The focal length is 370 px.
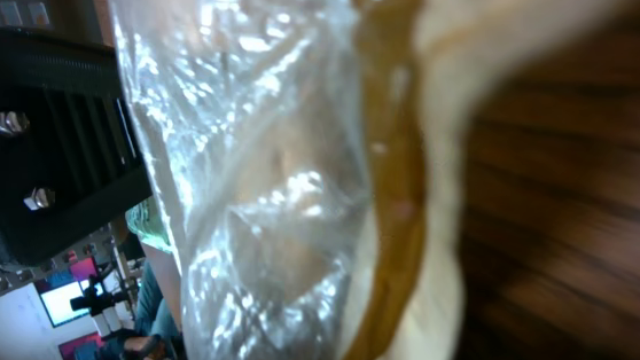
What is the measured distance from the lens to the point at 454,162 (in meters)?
0.065

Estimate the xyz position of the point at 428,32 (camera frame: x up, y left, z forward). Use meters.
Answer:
(0.025, -0.018, 0.062)

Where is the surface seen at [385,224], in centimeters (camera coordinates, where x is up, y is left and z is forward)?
(-0.9, -1.3, 7.5)

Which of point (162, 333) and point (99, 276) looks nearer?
point (162, 333)

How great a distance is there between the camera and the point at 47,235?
0.101m

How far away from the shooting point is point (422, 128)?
6.7 centimetres

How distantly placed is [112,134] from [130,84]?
16 mm

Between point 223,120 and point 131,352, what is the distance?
195.2cm

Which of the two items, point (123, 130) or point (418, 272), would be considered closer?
point (418, 272)

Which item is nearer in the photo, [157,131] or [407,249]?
[407,249]

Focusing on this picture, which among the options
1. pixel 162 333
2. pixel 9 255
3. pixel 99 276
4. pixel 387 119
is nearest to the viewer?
pixel 387 119

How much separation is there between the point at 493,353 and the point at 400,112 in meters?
0.048

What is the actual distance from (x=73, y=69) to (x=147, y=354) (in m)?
1.923

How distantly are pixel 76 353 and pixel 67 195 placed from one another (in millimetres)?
3370

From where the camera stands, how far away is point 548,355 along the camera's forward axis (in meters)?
0.060

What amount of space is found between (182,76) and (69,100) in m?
0.031

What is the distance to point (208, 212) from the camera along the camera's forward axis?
105 mm

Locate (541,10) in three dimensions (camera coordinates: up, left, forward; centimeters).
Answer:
(2.2, -2.9, 4.8)

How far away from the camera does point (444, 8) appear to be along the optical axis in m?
0.059

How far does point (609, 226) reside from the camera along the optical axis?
48 mm

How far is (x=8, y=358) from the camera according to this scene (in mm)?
2534

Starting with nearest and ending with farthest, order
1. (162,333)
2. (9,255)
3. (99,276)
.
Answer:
(9,255) < (162,333) < (99,276)

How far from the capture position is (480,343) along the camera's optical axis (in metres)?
0.071
